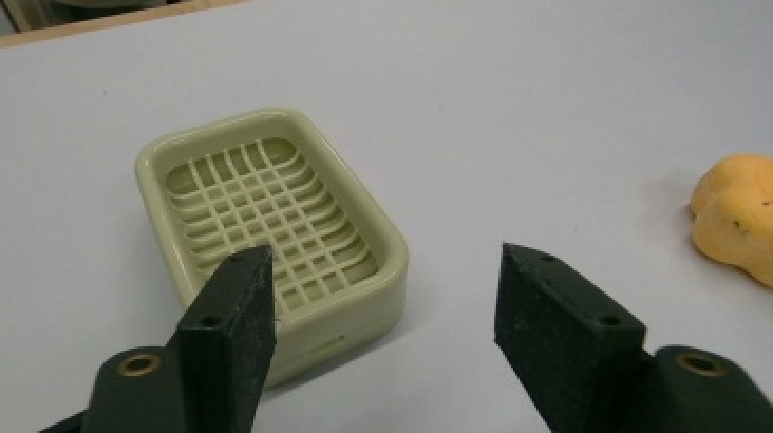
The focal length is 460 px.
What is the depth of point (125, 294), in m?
0.196
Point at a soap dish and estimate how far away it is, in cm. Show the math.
Position in the image: (273, 231)
Edges: (175, 282), (368, 192)
Size in the image = √((368 − 175)² + (282 − 192)²) = 213 px
Real size ≈ 8.4 cm
Distance = focal length × real size / size in the image = 460 × 8.4 / 213 = 18.1 cm
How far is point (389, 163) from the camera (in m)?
0.253
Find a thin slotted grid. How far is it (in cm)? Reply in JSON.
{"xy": [260, 205], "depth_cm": 20.8}
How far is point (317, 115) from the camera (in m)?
0.280
